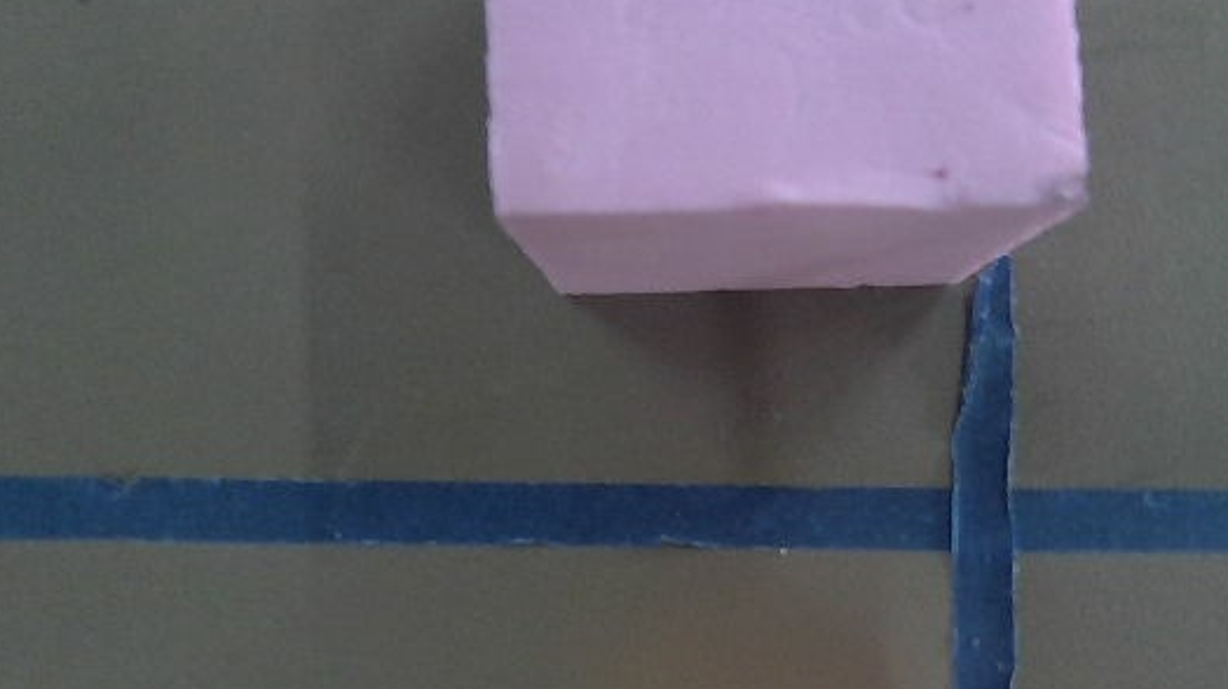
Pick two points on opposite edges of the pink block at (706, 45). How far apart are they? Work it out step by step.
Physical size ≈ 6.2 cm
Endpoints: (488, 50), (1076, 37)
Size in the image = √((1076 - 488)² + (50 - 37)²) = 588 px
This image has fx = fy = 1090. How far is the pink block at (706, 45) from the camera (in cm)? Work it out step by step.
Depth = focal length × physical size / size in the image = 1090 × 6.2 / 588 = 11.5 cm
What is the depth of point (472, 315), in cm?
17.1
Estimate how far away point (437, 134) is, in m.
0.17
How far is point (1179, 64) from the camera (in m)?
0.18
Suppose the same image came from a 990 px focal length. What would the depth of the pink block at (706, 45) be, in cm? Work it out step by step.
Depth = focal length × physical size / size in the image = 990 × 6.2 / 588 = 10.4 cm
